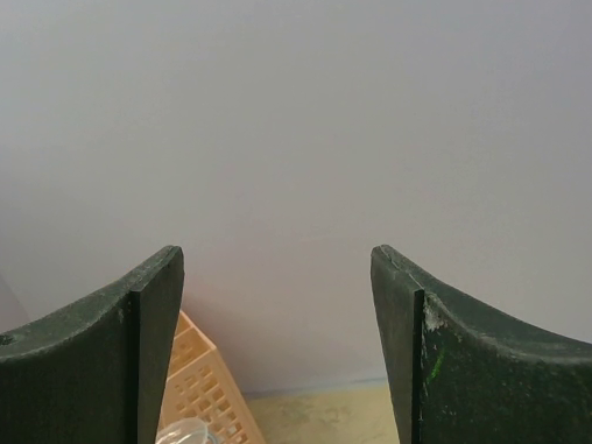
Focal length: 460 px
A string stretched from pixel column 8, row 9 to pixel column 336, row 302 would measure 69.8 cm.
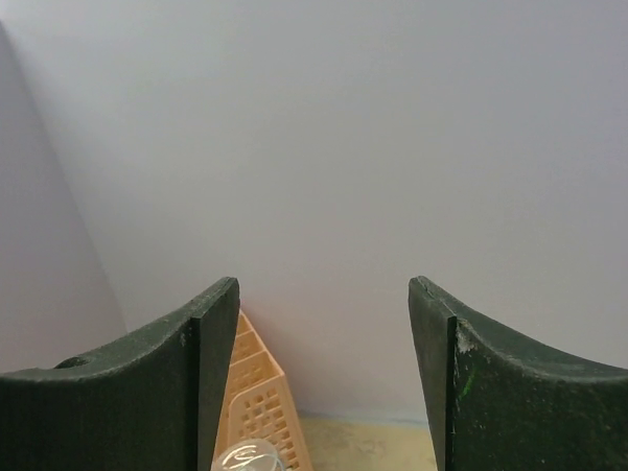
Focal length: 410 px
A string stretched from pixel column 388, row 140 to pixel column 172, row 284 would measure 58.3 cm.
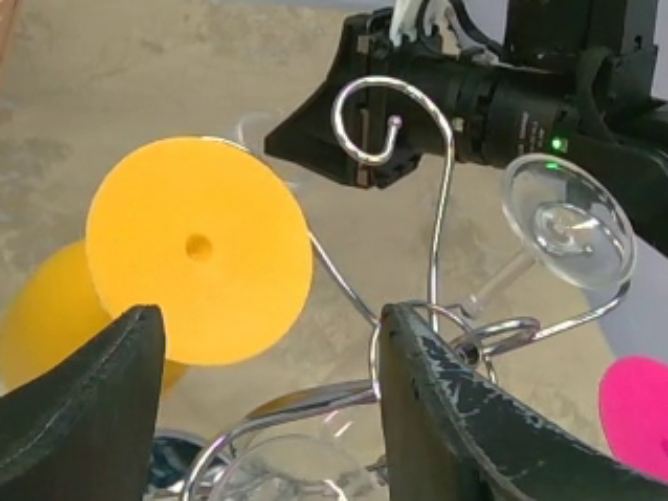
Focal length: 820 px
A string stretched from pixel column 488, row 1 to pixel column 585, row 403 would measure 50.3 cm.
